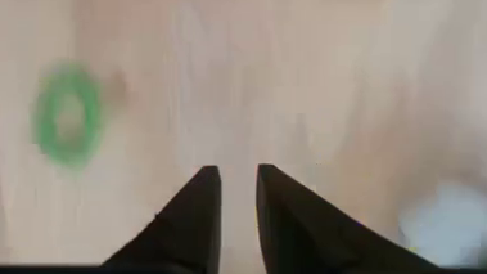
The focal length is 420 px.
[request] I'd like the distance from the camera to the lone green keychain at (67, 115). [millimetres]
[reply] 246
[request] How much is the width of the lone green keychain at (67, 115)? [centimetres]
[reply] 3.9
